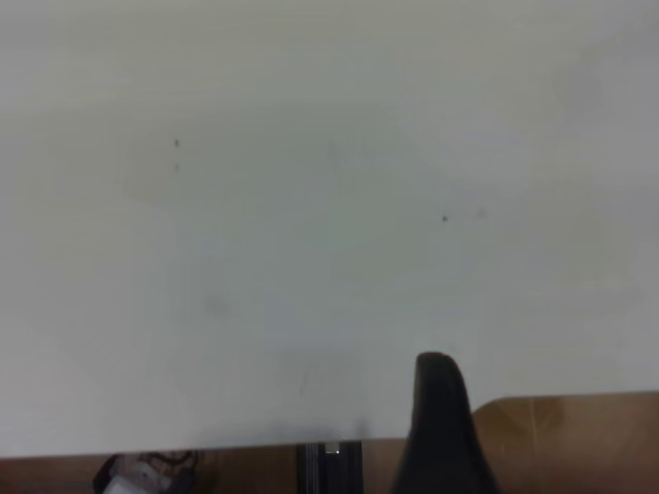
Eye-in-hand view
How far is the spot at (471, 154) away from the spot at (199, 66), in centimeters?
22.5
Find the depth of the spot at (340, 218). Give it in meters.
0.475
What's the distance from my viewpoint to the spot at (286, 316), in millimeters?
457
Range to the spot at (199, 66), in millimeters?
501
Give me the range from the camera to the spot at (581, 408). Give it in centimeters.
125.3
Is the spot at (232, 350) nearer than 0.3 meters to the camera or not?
nope
